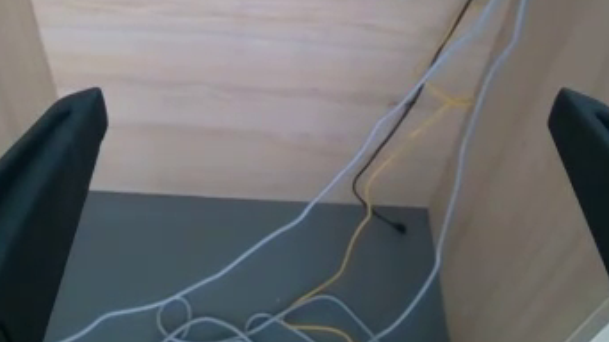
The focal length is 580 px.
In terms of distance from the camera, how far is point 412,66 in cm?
102.4

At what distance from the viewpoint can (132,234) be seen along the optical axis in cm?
121.5

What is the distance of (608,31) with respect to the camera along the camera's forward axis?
0.687m

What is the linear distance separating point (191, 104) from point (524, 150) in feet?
1.861

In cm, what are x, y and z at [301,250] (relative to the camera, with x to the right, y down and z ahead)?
(-0.5, 16.4, 122.6)

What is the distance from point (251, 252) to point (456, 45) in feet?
1.825

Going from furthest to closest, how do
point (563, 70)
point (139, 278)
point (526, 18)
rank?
point (139, 278) > point (526, 18) > point (563, 70)

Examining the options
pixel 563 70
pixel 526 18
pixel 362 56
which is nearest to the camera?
pixel 563 70

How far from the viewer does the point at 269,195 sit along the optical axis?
1293 millimetres

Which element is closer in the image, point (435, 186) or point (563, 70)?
point (563, 70)

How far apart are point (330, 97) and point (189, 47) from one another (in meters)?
0.261

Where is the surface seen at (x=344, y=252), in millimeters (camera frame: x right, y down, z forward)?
(80, 168, 1230)

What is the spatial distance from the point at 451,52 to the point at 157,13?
480mm

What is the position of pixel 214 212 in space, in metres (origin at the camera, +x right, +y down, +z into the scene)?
(-0.186, 0.093, 1.260)

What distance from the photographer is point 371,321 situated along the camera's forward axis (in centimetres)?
115.5

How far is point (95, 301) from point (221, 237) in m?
0.263

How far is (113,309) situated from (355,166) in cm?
53.0

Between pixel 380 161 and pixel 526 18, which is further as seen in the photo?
pixel 380 161

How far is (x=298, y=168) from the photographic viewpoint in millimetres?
1225

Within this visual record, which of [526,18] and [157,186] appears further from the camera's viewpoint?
[157,186]

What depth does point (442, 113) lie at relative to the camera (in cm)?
110.5

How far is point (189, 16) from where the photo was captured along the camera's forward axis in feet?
3.108

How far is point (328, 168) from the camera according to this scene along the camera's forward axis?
1.224 m
